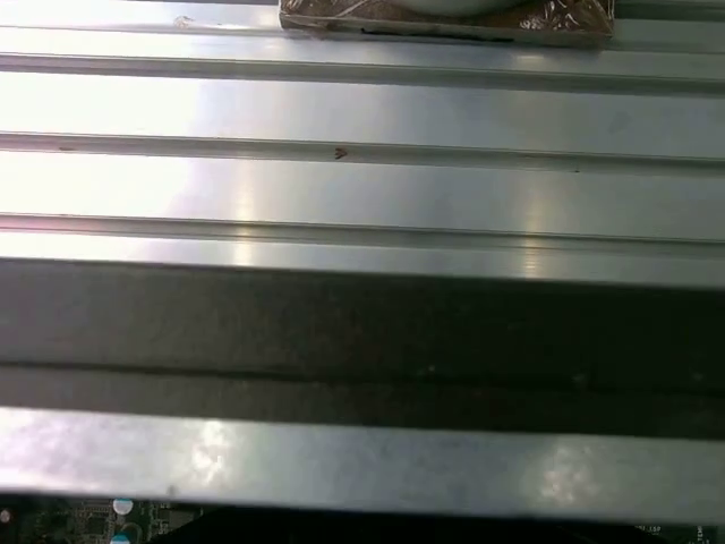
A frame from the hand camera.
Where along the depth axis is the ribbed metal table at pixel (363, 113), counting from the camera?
Approximately 21.7 centimeters.

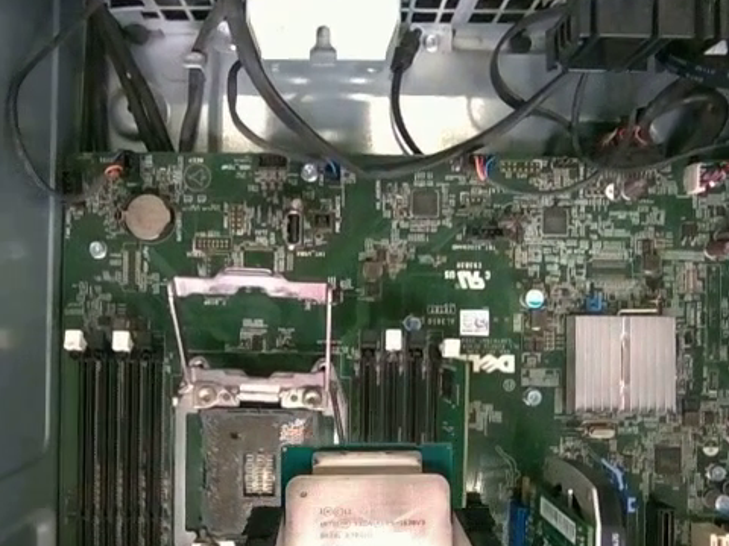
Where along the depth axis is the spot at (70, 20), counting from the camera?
Approximately 26.8 centimeters.

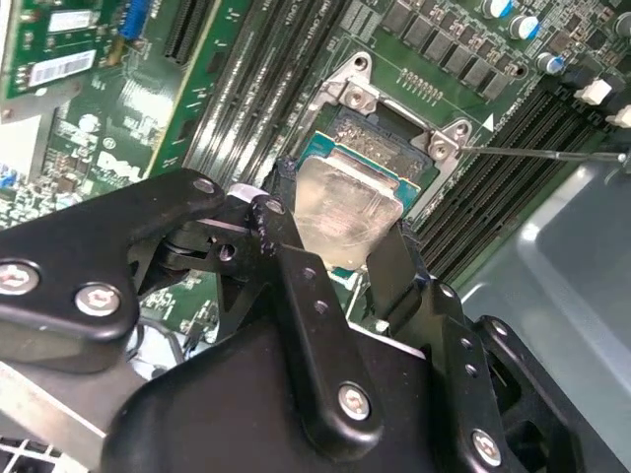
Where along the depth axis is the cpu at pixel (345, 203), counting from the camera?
Approximately 14.5 centimeters.

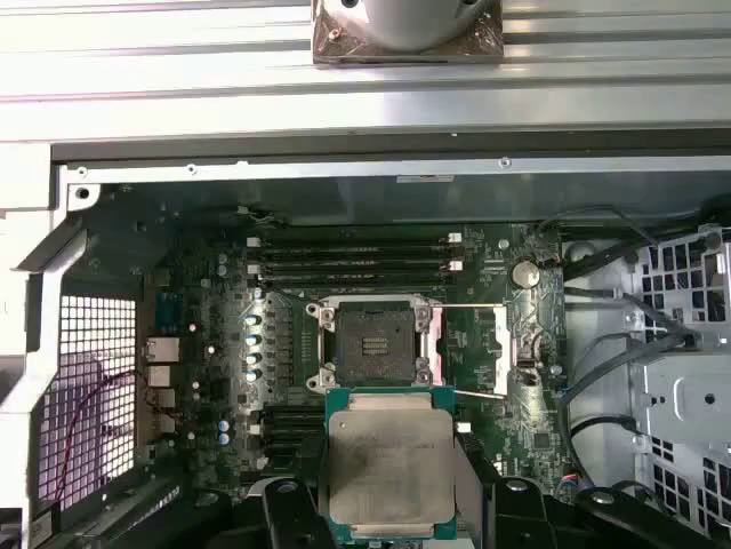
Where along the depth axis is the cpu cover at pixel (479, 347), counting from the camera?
Approximately 33.8 centimeters.

